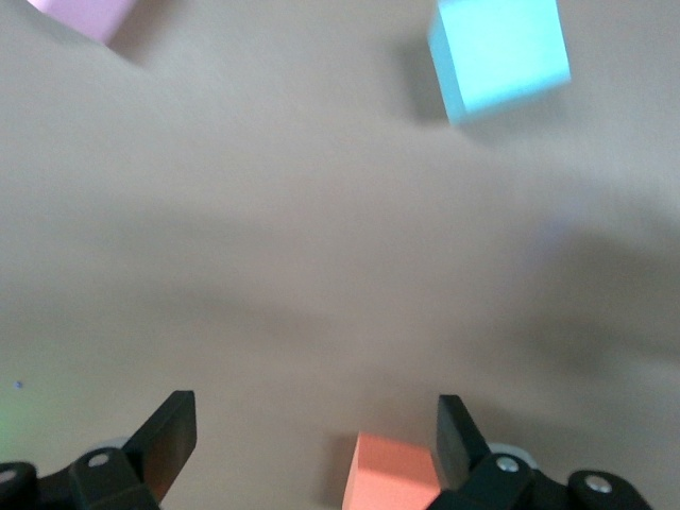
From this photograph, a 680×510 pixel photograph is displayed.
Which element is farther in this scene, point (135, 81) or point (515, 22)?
point (135, 81)

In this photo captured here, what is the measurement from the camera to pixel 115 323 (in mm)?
345

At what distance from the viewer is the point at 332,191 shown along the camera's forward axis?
1.016 ft

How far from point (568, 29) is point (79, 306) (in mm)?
430

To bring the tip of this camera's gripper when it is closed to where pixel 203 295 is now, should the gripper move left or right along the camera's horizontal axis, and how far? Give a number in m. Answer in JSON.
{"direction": "left", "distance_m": 0.103}

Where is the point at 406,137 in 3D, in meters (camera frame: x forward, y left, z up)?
(0.298, -0.046, 0.088)

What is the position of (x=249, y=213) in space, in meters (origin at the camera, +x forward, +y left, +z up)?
(0.318, 0.073, 0.036)

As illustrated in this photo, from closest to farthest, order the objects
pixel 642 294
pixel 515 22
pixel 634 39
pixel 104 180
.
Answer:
pixel 515 22 < pixel 634 39 < pixel 642 294 < pixel 104 180

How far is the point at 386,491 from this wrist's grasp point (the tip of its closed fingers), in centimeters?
15.8

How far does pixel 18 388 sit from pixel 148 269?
172 mm

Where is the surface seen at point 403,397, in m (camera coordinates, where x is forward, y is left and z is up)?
(0.332, -0.048, -0.112)

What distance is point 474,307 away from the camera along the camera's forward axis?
31.4 centimetres

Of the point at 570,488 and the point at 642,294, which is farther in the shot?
the point at 642,294

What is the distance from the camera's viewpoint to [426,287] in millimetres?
315

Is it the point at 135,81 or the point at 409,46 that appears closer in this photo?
the point at 409,46

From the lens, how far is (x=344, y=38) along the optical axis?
29.1 centimetres

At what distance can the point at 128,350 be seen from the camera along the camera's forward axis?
34.8 centimetres

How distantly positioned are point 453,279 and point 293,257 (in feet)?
0.404

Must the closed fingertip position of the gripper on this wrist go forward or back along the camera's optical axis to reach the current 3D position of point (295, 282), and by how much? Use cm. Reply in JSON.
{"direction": "forward", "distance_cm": 16.0}

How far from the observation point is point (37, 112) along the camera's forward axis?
321mm

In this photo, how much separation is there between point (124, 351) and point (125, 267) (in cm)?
7.3

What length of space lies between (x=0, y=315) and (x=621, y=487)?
1.461ft

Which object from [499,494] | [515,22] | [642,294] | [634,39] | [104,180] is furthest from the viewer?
[104,180]

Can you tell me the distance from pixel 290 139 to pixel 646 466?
37.7cm

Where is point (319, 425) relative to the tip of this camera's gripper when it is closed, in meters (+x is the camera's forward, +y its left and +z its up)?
(0.179, 0.010, -0.076)

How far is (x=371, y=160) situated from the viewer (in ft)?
0.995

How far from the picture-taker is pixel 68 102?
12.48 inches
